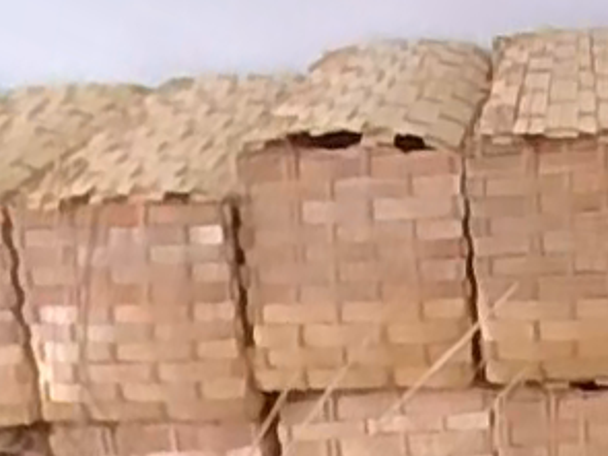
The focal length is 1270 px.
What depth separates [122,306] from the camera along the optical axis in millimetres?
1092

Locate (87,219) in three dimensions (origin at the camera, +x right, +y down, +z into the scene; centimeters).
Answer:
(-17.5, -0.7, 107.9)

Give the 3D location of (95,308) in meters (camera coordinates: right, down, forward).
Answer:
(-0.171, 0.067, 1.098)

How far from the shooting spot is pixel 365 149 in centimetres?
101.9

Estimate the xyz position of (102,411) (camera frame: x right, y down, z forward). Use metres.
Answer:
(-0.170, 0.157, 1.123)

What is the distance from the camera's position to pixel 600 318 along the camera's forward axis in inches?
38.65

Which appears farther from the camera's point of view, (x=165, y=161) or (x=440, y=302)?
(x=165, y=161)

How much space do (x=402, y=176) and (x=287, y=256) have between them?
0.394 ft

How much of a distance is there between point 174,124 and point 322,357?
13.18 inches

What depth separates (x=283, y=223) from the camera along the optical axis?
3.436 ft

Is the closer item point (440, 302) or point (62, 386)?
point (440, 302)

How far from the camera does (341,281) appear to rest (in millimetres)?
1047

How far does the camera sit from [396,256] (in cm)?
102.7

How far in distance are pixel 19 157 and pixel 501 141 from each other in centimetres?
46.4

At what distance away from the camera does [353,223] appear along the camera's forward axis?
1.030 metres

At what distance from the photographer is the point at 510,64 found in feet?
3.937

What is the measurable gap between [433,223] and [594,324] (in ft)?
0.497

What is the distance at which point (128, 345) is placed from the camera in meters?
1.095

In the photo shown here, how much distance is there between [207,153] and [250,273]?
0.136 metres

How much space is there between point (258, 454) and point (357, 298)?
17.4 centimetres
